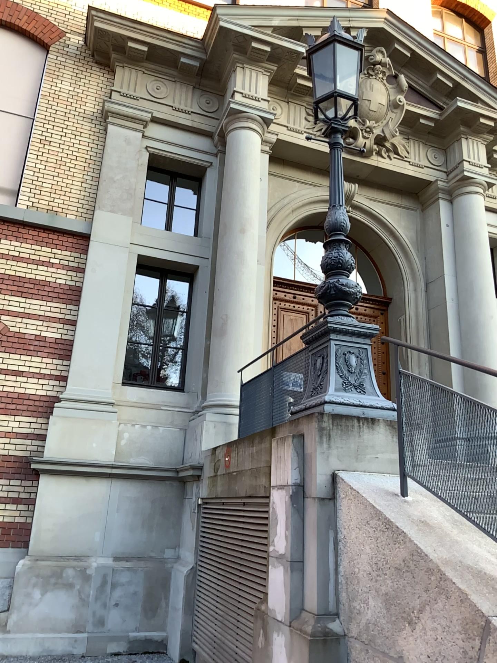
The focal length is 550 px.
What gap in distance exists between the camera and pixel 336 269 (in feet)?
14.8

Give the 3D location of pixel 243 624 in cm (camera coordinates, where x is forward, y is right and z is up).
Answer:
(451, -3, -246)

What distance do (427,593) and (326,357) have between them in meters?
1.90

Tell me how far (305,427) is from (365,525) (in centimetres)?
83

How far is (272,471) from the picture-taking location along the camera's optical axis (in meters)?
3.91

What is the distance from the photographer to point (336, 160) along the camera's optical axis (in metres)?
4.78

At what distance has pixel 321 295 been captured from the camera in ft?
14.9

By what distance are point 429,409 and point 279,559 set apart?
4.46ft

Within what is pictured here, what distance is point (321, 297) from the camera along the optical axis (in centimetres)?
455

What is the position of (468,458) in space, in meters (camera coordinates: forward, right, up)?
(2.92, 1.18, -0.71)

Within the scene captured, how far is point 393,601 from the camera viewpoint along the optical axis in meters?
2.84

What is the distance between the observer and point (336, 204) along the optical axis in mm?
4738

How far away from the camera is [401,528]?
289 centimetres

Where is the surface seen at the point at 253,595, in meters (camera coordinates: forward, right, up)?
(4.43, 0.05, -2.19)

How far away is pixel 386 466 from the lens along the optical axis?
367 cm
